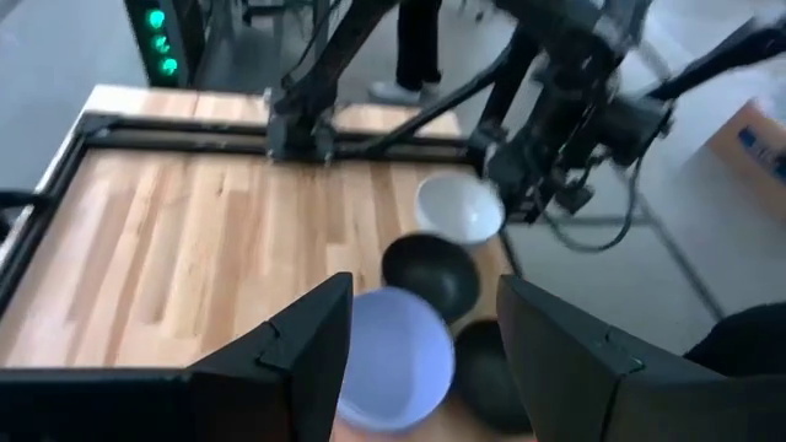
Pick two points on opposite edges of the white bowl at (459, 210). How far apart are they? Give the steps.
Physical span ≈ 15.3 cm
Edges: (418, 191), (501, 224)
Span in pixels = sqrt((501 - 418)^2 + (224 - 191)^2) = 89 px
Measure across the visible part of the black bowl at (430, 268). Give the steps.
Physical span ≈ 15.2 cm
Edges: (390, 245), (476, 299)
Span in pixels = sqrt((476 - 390)^2 + (299 - 245)^2) = 102 px
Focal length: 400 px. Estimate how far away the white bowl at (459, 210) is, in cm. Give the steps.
Depth = focal length * physical span / span in pixels = 400 * 15.3 / 89 = 68.8 cm
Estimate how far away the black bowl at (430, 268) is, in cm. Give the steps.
Depth = focal length * physical span / span in pixels = 400 * 15.2 / 102 = 59.6 cm
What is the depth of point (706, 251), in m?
2.180
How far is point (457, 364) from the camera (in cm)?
53.3
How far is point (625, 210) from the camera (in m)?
2.311
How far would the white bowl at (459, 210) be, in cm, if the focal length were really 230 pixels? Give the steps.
Depth = focal length * physical span / span in pixels = 230 * 15.3 / 89 = 39.5 cm
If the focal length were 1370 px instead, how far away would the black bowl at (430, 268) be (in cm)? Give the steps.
Depth = focal length * physical span / span in pixels = 1370 * 15.2 / 102 = 204.2 cm
